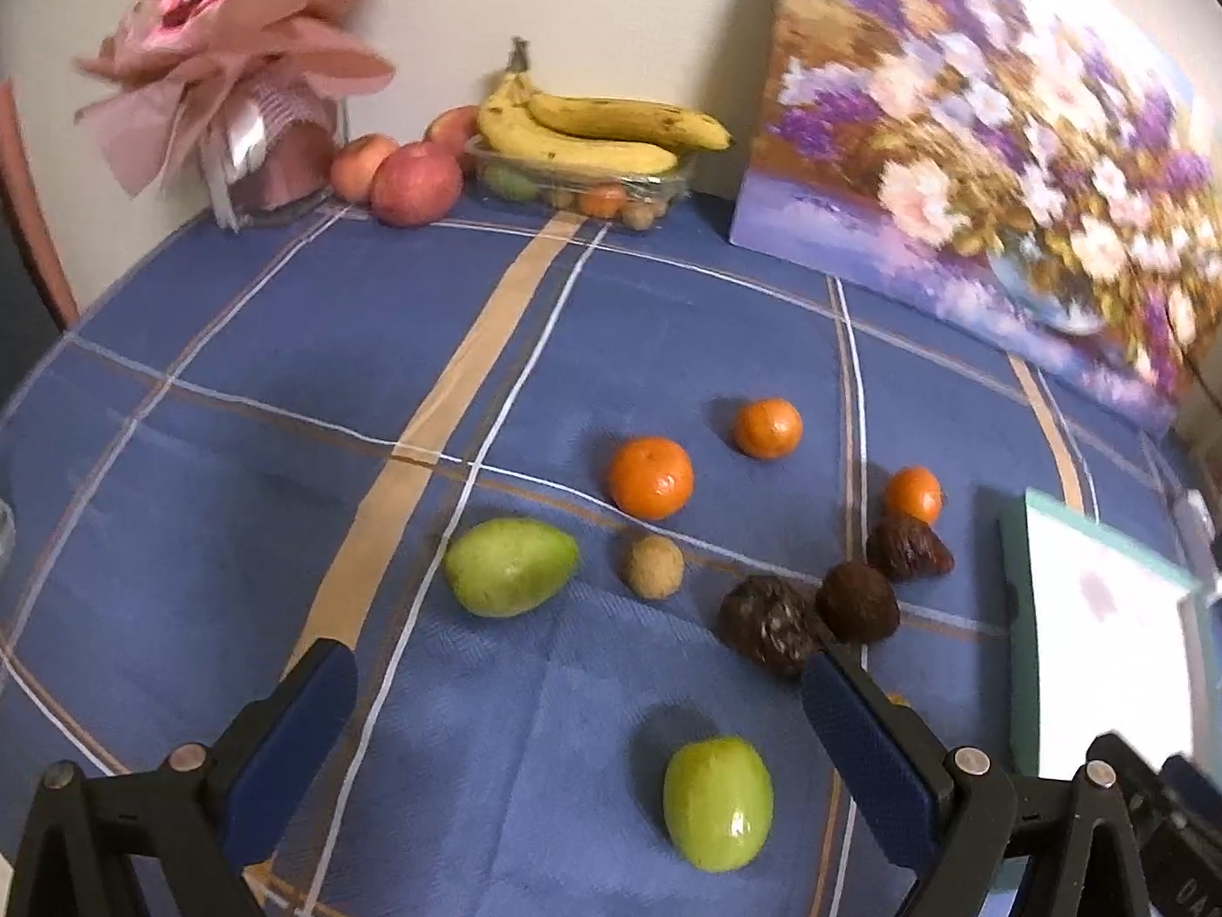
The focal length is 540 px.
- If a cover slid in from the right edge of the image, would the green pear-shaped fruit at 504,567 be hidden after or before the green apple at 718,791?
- After.
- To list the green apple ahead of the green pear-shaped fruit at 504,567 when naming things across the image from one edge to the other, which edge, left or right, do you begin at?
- Right.
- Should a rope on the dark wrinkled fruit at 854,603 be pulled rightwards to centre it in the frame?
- No.
